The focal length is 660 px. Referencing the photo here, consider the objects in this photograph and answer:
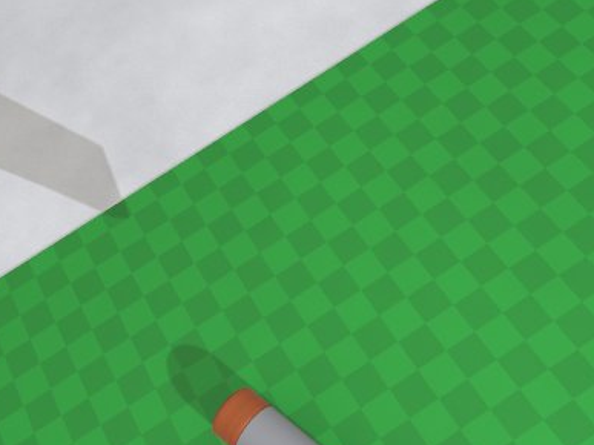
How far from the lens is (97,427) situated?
0.212 metres

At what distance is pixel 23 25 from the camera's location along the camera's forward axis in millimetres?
300

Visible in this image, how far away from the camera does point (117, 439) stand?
209mm

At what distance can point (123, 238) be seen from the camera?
240 mm

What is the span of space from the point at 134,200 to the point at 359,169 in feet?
0.276

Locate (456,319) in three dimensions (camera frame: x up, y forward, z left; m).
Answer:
(-0.030, 0.203, -0.049)

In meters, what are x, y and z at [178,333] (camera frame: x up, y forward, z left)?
(-0.037, 0.220, 0.039)

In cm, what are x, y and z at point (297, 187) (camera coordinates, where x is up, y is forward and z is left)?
(1.2, 23.4, 0.0)

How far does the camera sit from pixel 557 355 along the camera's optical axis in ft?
0.632

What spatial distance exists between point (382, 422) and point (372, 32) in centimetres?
14.7

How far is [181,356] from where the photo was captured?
0.710 feet

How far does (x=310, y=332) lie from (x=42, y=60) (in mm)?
173

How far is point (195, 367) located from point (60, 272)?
65 millimetres

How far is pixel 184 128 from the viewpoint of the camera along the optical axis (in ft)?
0.843

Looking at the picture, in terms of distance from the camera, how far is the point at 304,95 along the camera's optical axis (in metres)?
0.251

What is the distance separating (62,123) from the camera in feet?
0.888
